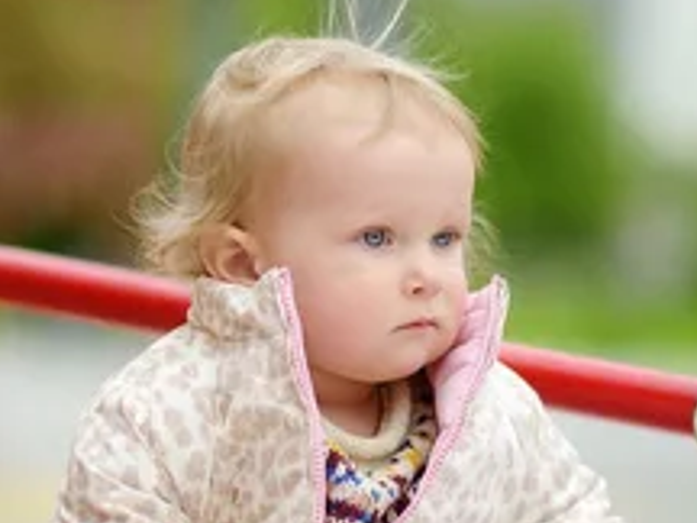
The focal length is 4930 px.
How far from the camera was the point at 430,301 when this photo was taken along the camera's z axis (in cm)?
302

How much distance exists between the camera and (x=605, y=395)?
11.4 feet

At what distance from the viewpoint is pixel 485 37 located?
5274 cm

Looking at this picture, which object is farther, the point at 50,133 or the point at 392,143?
the point at 50,133

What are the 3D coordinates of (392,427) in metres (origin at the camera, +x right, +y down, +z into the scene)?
(0.03, 0.10, 3.09)

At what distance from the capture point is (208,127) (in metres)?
3.11

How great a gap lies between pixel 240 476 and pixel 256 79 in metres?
0.26

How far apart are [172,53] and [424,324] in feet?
107

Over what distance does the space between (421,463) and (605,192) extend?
158ft

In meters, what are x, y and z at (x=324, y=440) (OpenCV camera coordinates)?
(-0.01, 0.11, 3.00)

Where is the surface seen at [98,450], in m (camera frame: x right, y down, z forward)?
(-0.15, 0.11, 2.97)

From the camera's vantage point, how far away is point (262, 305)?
9.89ft

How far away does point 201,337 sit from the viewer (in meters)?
3.09

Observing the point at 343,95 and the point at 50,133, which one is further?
the point at 50,133

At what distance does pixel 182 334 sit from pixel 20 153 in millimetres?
32998

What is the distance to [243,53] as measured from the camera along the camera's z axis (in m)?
3.13

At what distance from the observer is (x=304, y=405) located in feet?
9.80

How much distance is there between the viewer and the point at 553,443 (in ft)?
10.4

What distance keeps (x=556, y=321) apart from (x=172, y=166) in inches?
1485

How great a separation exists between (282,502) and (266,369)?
89 mm
